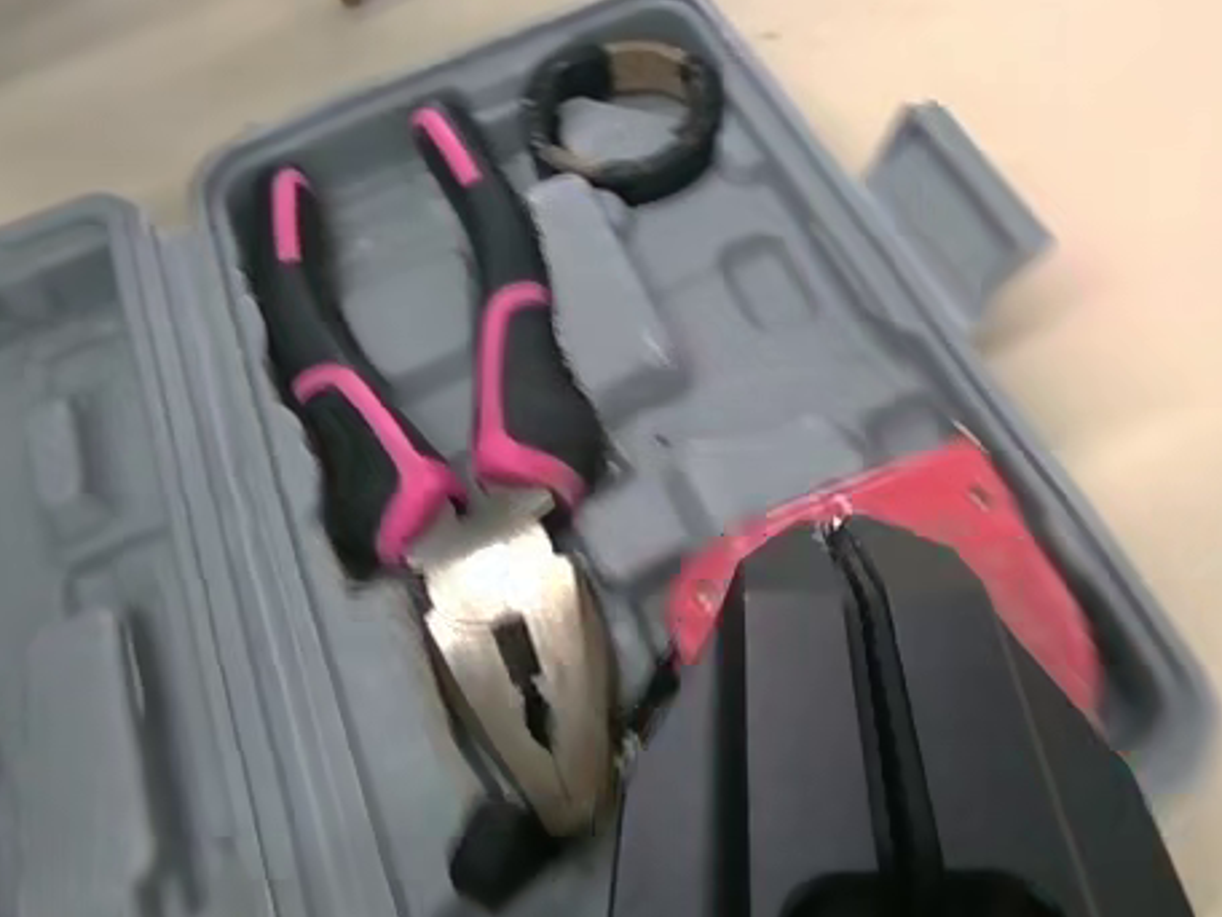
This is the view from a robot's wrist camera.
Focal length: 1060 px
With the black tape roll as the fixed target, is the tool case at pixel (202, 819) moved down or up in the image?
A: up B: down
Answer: A
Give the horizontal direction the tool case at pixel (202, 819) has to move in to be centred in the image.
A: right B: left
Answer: A
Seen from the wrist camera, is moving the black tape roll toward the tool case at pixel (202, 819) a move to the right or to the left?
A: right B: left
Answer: B
